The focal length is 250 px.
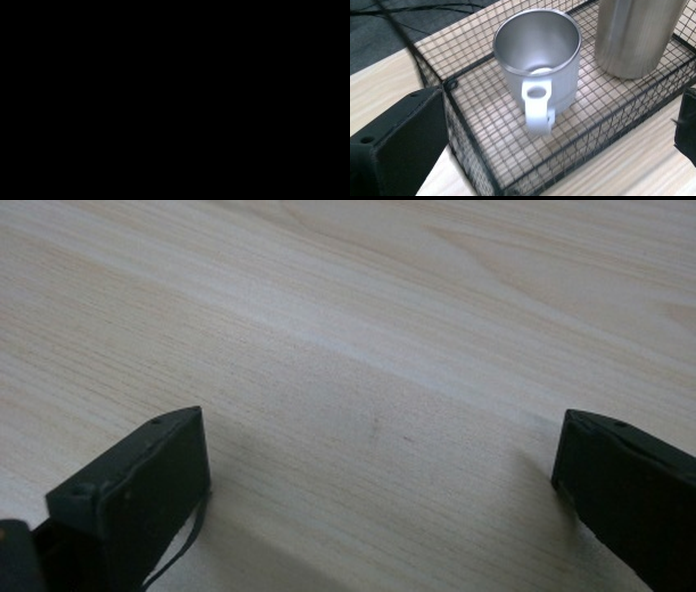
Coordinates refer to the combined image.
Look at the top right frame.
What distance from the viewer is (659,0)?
208 mm

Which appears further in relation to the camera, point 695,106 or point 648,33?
point 648,33

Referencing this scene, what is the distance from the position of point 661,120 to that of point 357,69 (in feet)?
4.450

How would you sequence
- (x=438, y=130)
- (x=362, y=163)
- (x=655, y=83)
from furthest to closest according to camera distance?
(x=655, y=83)
(x=438, y=130)
(x=362, y=163)

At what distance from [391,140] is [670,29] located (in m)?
0.270

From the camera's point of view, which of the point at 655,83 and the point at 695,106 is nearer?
the point at 695,106

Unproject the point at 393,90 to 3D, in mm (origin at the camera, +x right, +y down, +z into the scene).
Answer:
(-190, -12, 377)

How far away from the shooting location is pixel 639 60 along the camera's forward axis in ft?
0.909

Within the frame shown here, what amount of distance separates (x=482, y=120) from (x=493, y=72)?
0.075m

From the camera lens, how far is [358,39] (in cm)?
133.3

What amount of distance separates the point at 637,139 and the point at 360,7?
1.688m

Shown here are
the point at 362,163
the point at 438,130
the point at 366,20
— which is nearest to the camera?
the point at 362,163

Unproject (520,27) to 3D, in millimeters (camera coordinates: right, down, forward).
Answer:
(-3, -78, 272)

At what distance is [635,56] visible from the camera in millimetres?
271

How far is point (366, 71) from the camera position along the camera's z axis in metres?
0.405

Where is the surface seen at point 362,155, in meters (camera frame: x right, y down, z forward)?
(-0.036, 0.013, 0.059)

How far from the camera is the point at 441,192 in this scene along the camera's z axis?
0.295m

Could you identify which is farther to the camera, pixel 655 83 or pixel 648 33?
pixel 648 33

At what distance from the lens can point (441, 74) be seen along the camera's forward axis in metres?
0.376

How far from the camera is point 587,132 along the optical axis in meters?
0.197

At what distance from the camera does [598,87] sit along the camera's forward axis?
0.321 metres

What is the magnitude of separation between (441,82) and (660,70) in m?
0.302

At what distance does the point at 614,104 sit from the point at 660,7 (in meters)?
0.130
